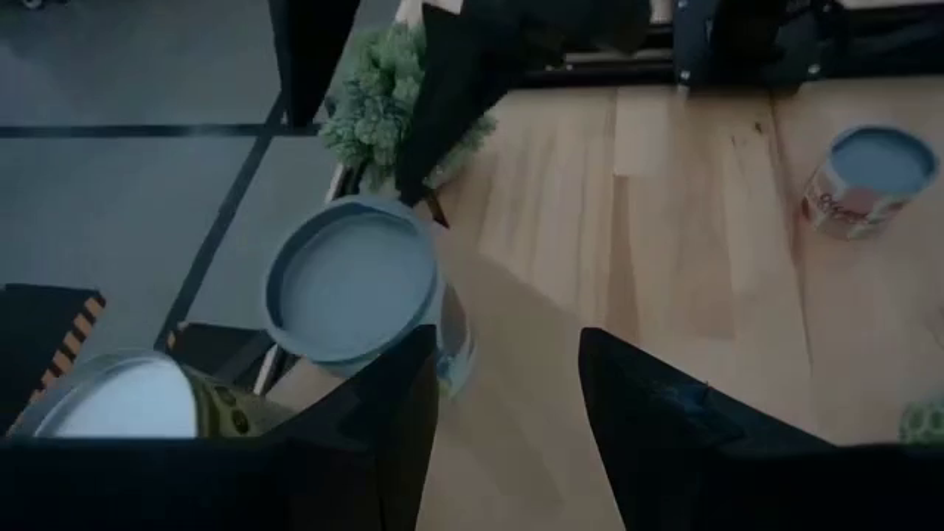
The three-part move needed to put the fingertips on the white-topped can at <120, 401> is 11.9 cm left, 3.2 cm down and 2.5 cm forward.
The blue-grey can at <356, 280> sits 7.8 cm from the gripper's fingertips.
